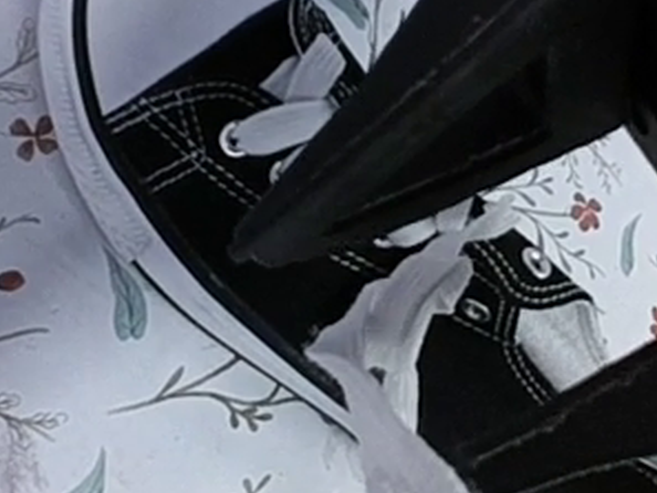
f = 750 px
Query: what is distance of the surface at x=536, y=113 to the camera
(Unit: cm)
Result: 13.4 cm from the camera.
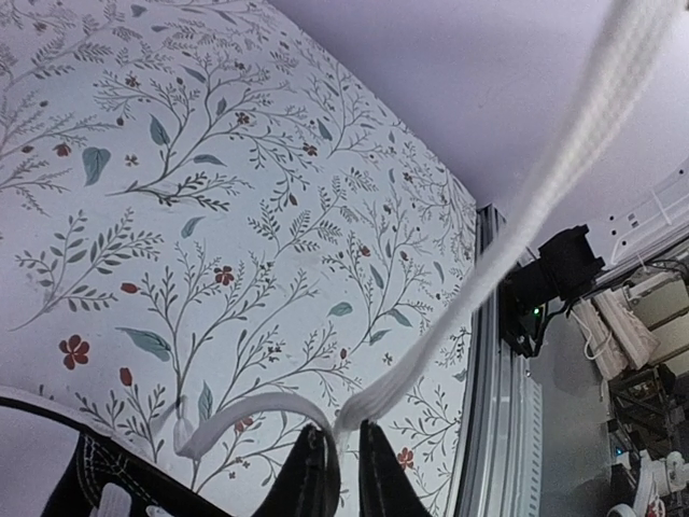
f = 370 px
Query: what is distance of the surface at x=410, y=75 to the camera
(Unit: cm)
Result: 55.1 cm from the camera.
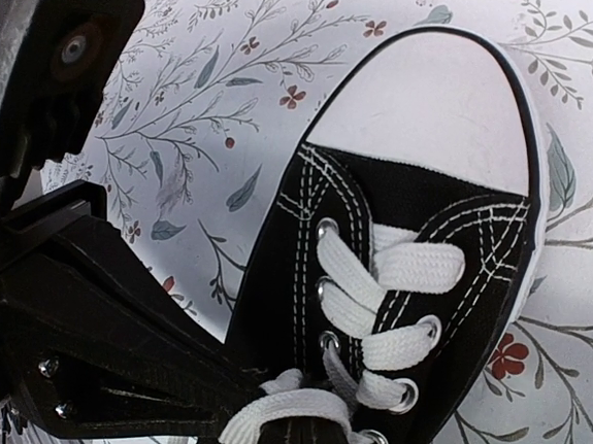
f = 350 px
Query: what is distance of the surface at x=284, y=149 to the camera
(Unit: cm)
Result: 16.3 cm from the camera.
